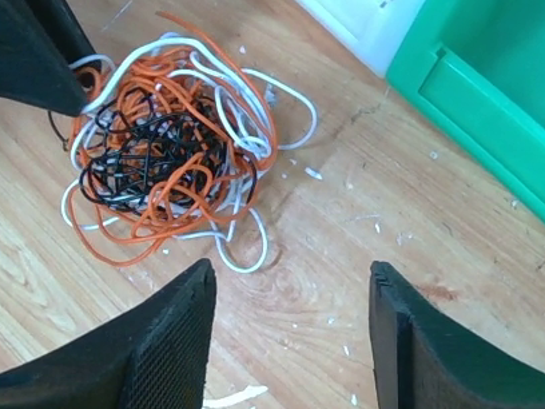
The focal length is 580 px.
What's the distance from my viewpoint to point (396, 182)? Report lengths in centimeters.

25.1

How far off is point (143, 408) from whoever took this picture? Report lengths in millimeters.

88

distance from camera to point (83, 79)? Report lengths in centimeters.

24.2

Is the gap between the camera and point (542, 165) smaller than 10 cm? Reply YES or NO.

NO

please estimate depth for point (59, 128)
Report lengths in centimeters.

29.8

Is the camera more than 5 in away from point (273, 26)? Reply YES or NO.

YES

